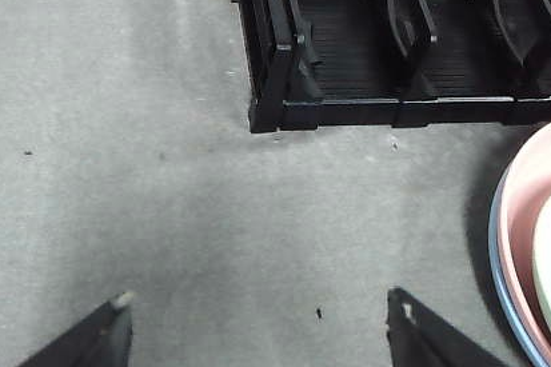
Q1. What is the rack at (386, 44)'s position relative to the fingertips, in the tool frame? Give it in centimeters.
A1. 8.4 cm to the right, then 0.4 cm up, then 30.8 cm forward.

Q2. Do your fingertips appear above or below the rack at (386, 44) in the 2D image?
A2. Below.

